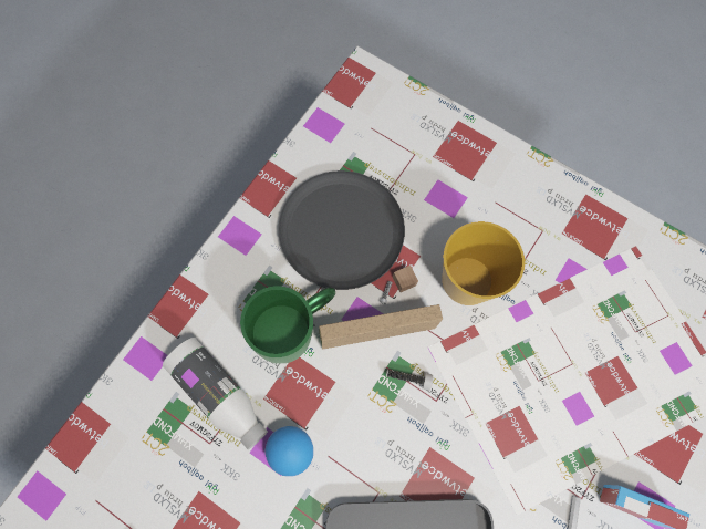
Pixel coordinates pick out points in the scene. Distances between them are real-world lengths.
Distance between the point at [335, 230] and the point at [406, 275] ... 0.109 m
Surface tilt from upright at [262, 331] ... 90°
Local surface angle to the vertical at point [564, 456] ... 90°
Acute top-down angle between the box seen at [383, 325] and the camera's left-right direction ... 11°
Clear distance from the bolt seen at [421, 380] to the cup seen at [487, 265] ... 0.094 m
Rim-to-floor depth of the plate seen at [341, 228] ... 0.011 m
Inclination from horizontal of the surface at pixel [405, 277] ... 1°
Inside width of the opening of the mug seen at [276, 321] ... 0.073 m
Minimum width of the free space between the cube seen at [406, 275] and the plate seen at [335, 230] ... 0.007 m
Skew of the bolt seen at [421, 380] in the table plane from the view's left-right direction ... 11°
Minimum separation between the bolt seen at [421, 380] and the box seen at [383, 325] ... 0.038 m
